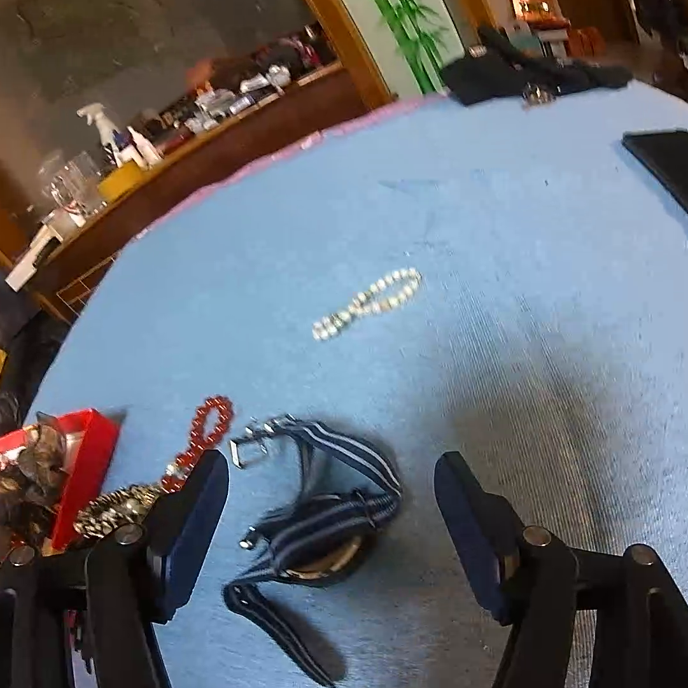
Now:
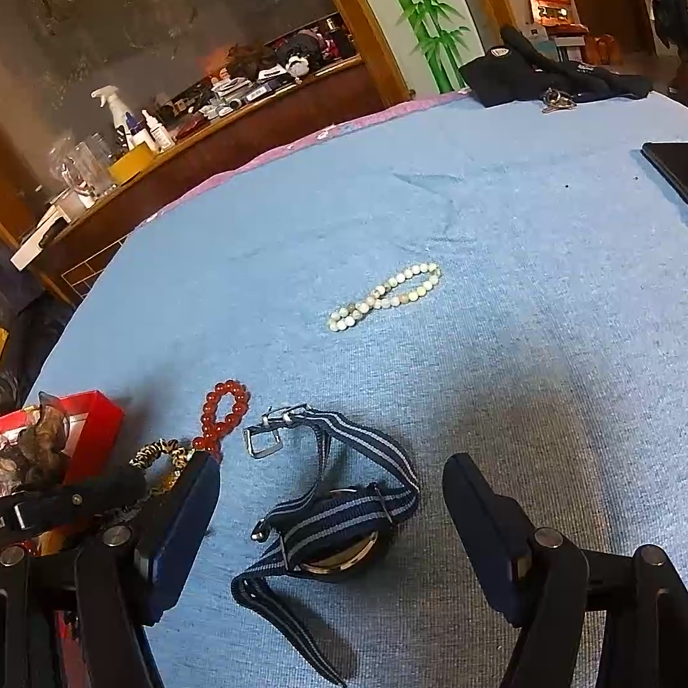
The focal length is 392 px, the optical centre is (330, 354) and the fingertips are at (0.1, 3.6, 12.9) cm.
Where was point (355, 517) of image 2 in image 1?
[339, 522]
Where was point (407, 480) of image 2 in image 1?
[388, 485]
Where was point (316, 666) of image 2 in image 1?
[306, 670]
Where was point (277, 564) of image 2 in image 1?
[265, 571]
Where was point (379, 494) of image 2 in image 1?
[361, 500]
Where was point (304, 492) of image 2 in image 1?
[289, 500]
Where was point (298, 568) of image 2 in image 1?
[285, 574]
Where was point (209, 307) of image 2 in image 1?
[197, 323]
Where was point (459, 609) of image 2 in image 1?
[446, 610]
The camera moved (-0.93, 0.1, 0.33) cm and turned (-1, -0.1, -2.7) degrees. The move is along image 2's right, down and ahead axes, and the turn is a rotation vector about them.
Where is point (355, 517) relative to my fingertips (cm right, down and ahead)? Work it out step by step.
Match in image 1: (339, 522)
Lens distortion: too large to triangulate
Depth ~ 13.7 cm
Right of the camera ~ 0.9 cm
Down from the camera ~ 6.1 cm
Offset = (right, down, depth) - fingertips = (0.9, 6.1, 13.7) - (0.1, 3.6, 12.9) = (0.8, 2.5, 0.8) cm
Between the fingers? no
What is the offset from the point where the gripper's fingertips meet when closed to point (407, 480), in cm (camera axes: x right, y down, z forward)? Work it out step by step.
Match in image 1: (388, 485)
Lens distortion: too large to triangulate
Depth ~ 14.7 cm
Right of the camera ~ 3.1 cm
Down from the camera ~ 5.0 cm
Offset = (right, down, depth) - fingertips = (3.1, 5.0, 14.7) - (0.1, 3.6, 12.9) = (3.0, 1.4, 1.8) cm
Between the fingers? maybe
